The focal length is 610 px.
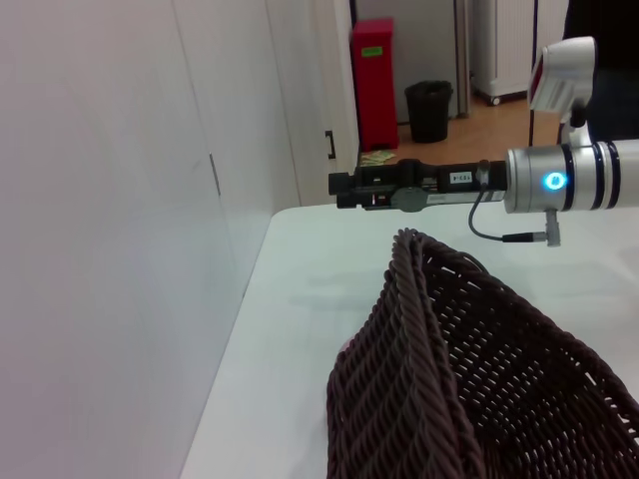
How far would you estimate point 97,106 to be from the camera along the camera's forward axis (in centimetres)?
39.5

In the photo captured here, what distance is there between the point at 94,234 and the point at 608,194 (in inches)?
14.70

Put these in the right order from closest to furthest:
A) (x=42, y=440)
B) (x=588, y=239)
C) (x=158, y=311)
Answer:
(x=42, y=440)
(x=158, y=311)
(x=588, y=239)

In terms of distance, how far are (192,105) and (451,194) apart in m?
0.252

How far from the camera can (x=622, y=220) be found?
2.175 feet

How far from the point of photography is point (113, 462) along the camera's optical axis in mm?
367

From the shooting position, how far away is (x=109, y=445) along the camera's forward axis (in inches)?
14.39

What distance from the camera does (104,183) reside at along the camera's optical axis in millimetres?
393

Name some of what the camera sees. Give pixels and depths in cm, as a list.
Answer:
- red bin (371, 56): 203.9 cm
- black bin (426, 109): 213.0 cm

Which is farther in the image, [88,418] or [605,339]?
[605,339]

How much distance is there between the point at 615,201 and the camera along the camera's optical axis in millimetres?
474

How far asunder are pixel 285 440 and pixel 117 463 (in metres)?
0.134

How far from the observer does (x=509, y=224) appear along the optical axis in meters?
0.698

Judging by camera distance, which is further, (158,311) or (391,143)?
(391,143)

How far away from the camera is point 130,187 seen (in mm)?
429

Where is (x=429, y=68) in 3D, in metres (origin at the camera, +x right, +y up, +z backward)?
(0.425, 0.632, -2.223)

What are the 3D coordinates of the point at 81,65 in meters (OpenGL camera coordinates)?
(-0.143, 0.109, -0.380)

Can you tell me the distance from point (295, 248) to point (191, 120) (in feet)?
0.732
